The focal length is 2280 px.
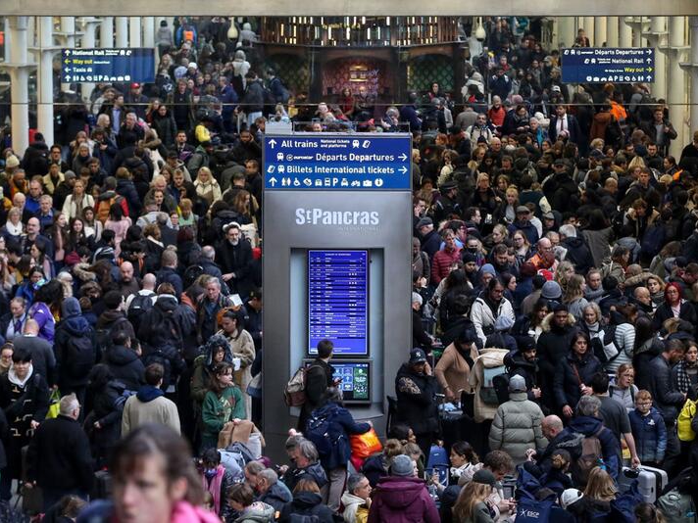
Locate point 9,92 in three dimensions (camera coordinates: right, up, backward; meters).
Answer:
(-4.82, 2.40, -32.32)

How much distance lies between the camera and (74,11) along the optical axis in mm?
29398

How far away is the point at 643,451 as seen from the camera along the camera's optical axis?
16.5m

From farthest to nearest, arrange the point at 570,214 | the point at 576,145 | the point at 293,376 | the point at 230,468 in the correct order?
the point at 576,145 → the point at 570,214 → the point at 293,376 → the point at 230,468

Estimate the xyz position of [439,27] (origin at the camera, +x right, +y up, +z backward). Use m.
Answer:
(1.18, 3.05, -29.73)

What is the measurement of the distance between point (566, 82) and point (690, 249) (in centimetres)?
850

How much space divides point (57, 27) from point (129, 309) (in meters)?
17.9

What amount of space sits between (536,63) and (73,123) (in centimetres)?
664

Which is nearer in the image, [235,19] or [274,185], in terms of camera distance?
[274,185]

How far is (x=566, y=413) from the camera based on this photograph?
669 inches

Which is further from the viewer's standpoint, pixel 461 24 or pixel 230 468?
pixel 461 24

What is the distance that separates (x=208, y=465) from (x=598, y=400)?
9.54 feet

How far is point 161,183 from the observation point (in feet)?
82.0

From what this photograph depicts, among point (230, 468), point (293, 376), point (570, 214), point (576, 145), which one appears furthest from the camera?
point (576, 145)

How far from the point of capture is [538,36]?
29.7 meters

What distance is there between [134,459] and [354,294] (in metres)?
12.5

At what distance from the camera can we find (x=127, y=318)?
19363mm

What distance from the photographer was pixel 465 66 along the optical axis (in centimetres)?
3031

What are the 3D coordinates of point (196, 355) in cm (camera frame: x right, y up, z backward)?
(-125, -77, -1867)

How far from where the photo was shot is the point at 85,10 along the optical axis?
29.4 metres

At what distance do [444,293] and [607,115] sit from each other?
11660mm

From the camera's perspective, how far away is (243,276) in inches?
871
